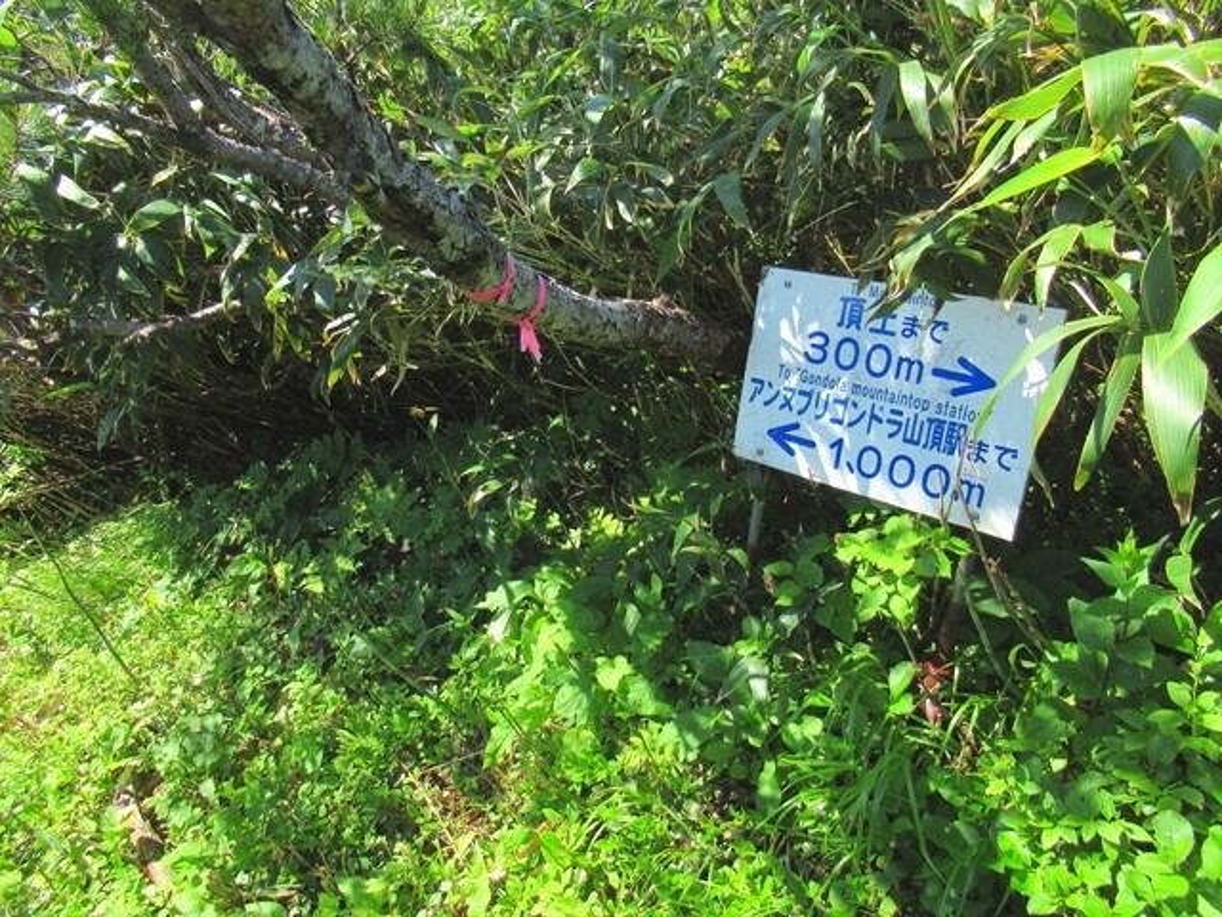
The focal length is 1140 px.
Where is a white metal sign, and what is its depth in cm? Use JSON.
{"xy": [896, 398], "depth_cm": 177.5}
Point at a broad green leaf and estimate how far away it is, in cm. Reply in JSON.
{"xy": [1175, 413], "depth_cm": 119.8}
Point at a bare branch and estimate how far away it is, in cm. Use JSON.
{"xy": [142, 327], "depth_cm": 245.5}
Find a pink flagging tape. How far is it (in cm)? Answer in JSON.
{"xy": [524, 321], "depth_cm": 186.9}
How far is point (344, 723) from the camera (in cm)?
220.9
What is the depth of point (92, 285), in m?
2.301
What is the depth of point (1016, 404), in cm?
164.5
